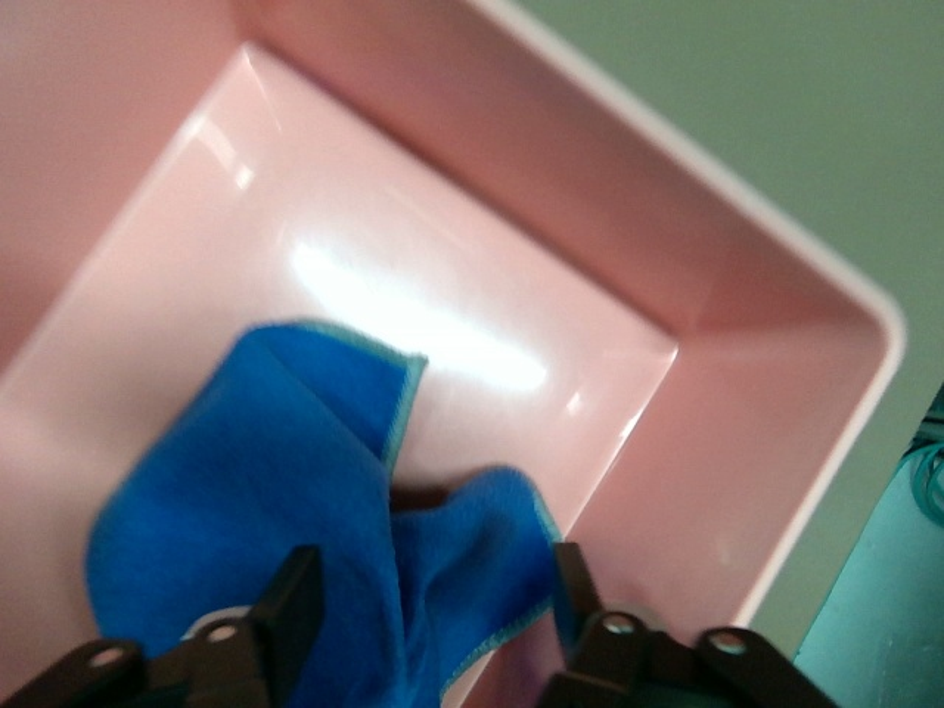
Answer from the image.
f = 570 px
**which direction should the robot hand go, and how much, to face the blue cloth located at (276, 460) straight on
I need it in inches.**
2.0 inches to the left, then 1.0 inches up

**you're the gripper. is the pink bin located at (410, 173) less than 10 inches from your fingertips?**
Yes

**how much further forward from fingertips to the blue cloth
I need it in inches.**
0.7 inches

